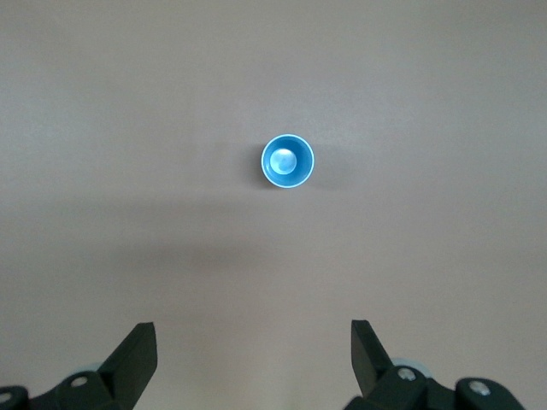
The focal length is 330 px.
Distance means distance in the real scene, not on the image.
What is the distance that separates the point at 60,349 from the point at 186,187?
40.2 cm

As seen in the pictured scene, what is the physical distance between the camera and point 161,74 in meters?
0.57

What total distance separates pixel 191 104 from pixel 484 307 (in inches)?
26.74

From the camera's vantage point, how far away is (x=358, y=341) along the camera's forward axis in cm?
13.7

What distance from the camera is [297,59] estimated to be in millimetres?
573

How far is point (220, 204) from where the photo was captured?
0.60 metres

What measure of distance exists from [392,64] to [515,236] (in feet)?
1.32

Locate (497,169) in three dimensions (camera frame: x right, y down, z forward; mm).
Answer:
(411, -68, 608)

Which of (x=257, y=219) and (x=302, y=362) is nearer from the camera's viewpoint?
(x=257, y=219)

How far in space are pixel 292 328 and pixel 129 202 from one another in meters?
0.39

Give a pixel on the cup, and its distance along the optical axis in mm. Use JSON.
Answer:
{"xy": [287, 161], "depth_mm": 550}

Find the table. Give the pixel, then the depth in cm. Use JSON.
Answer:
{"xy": [254, 346], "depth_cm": 64.3}

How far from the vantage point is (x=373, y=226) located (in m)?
0.62

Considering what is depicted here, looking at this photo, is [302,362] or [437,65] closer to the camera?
[437,65]

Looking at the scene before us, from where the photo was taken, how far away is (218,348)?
25.25 inches

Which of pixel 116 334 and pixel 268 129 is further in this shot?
pixel 116 334

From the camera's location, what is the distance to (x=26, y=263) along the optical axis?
0.61 m

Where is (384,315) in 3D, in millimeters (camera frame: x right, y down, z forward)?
(211, 213, 642)

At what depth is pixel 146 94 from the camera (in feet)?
1.89
